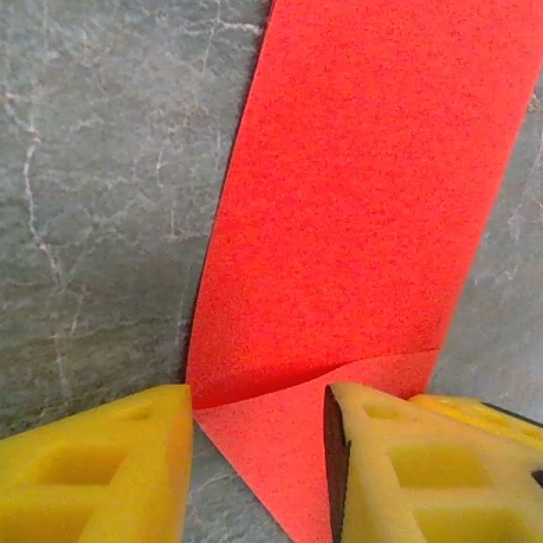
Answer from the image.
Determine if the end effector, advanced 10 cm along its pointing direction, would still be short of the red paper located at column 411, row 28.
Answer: no
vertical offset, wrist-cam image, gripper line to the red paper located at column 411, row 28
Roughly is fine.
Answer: 6 cm up
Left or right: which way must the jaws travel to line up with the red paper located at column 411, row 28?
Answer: right
